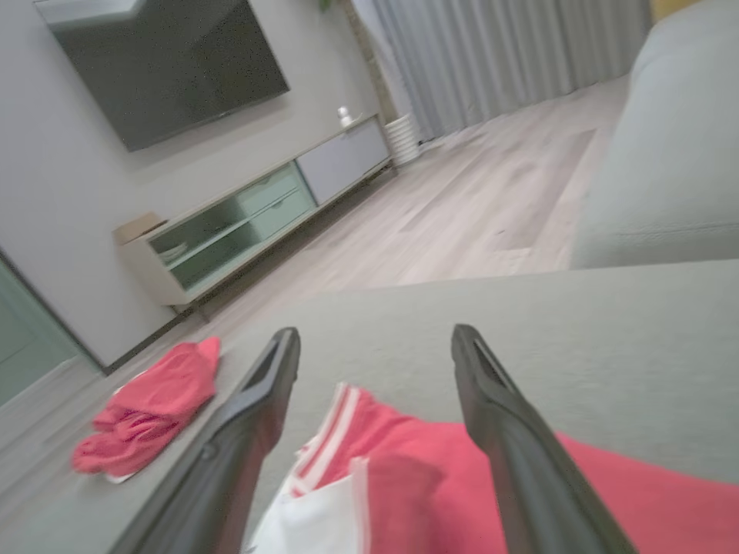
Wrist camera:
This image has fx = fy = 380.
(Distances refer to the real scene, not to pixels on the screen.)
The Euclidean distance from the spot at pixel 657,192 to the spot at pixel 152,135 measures 223 cm.
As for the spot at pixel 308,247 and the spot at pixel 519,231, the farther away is the spot at pixel 308,247.
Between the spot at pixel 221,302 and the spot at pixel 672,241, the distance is 213 cm.
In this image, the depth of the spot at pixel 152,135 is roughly 201 cm.
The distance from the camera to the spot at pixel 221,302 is 216 cm.
